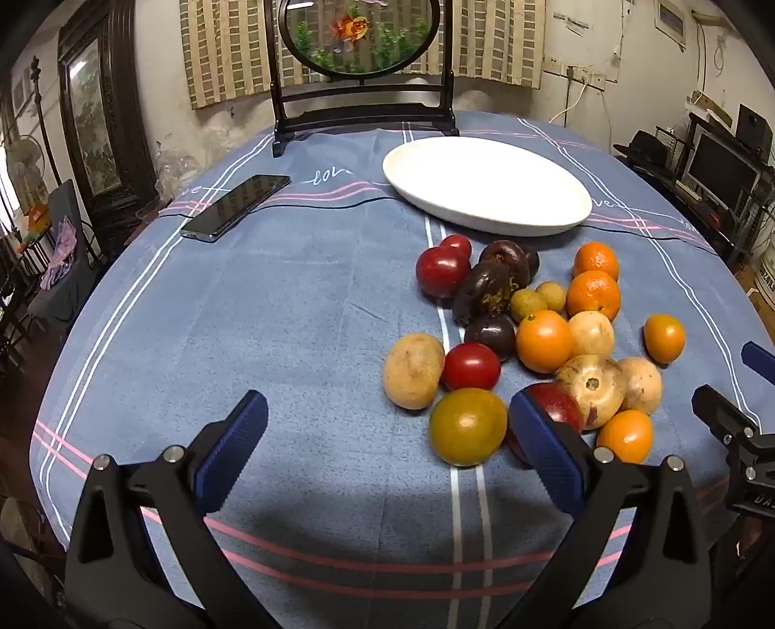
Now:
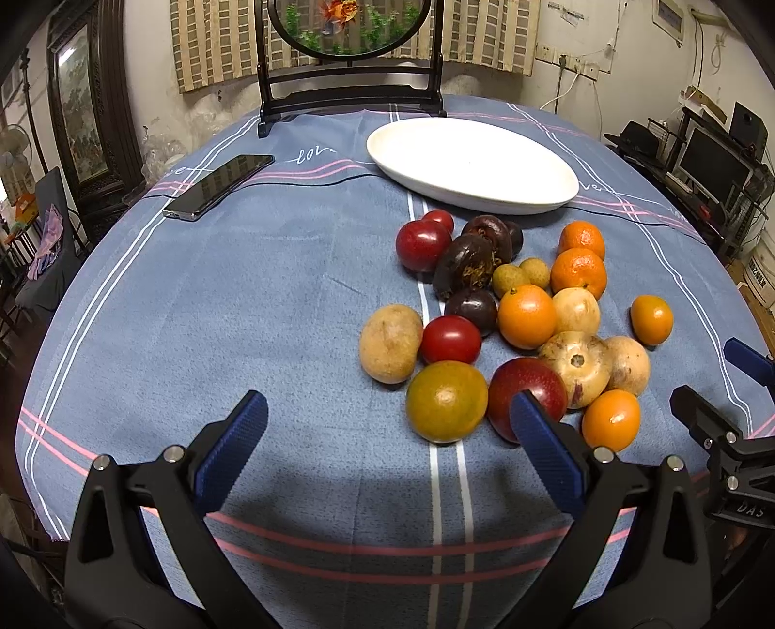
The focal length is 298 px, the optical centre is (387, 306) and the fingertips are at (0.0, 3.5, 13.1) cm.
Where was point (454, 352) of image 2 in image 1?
[475, 379]
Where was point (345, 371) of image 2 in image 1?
[368, 397]
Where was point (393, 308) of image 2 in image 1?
[416, 338]
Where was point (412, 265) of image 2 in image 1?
[432, 291]
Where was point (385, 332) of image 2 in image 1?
[409, 361]
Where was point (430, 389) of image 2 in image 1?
[453, 415]
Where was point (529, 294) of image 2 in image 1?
[546, 320]
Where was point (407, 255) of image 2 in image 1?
[427, 281]
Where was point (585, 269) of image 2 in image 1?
[600, 292]
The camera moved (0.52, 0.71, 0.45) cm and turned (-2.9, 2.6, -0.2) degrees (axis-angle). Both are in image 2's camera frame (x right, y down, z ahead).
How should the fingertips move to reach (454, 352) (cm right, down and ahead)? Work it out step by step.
In image 1: (475, 379)
Lens distortion: too large to triangulate
Depth ≈ 14.8 cm
Right of the camera = (x − centre x) × depth ÷ focal length = (454 − 387) × 14.8 ÷ 298 = 3.3 cm
Down from the camera = (y − centre y) × depth ÷ focal length = (352 − 306) × 14.8 ÷ 298 = 2.3 cm
Offset = (right, down, depth) − fingertips = (3.3, 2.3, 14.8) − (0.0, 3.5, 13.1) = (3.3, -1.2, 1.7) cm
Is that point where the fingertips would close? no
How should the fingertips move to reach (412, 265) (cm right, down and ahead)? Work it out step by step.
In image 1: (432, 291)
Lens distortion: small
Without the rotation = (432, 291) rotated by (2.9, -2.6, 0.2) degrees = (418, 276)
Shift in y = 276 − 265 = 11 px
Pixels from centre = 276 − 306 = -30 px
Depth = (focal length × move down − pixels from centre × move ahead) ÷ shift = (298 × 0.71 − (-30) × 0.45) ÷ 11 = (211.58 − (-13.5)) ÷ 11 = 225.08 ÷ 11 = 20.5 cm
Right of the camera = (x − centre x) × depth ÷ focal length = (412 − 387) × 20.5 ÷ 298 = 1.7 cm
Down from the camera = (y − centre y) × depth ÷ focal length = (265 − 306) × 20.5 ÷ 298 = -2.8 cm
Offset = (right, down, depth) − fingertips = (1.7, -2.8, 20.5) − (0.0, 3.5, 13.1) = (1.7, -6.3, 7.4) cm
Is that point where the fingertips would close? no
